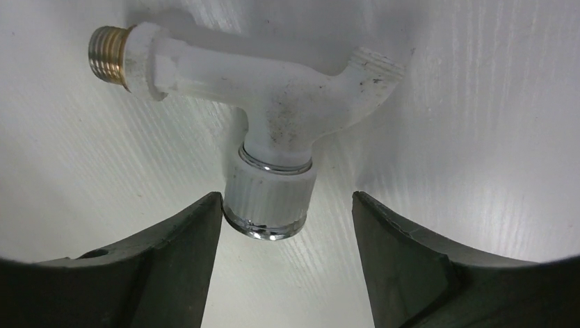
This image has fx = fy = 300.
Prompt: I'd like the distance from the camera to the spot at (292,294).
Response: 21.5 cm

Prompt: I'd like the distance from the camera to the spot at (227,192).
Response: 13.2 cm

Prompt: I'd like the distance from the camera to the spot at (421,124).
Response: 13.0 cm

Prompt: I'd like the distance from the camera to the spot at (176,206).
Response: 17.3 cm

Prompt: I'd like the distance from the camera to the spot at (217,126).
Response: 14.0 cm

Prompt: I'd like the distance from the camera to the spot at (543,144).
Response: 13.1 cm

